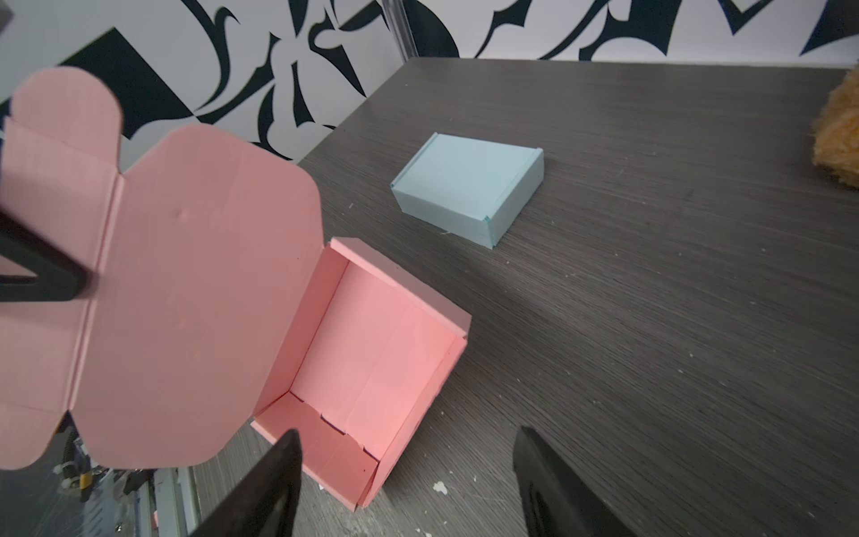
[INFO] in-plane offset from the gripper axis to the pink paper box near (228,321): left: 110 mm / down: 22 mm
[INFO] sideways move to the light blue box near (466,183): right: 67 mm
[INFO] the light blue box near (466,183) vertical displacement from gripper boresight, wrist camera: up: 18 mm
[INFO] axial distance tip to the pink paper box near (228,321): 92 mm
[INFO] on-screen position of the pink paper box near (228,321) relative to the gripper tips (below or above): above
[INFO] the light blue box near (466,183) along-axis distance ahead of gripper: 279 mm
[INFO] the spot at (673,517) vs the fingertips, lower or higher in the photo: lower
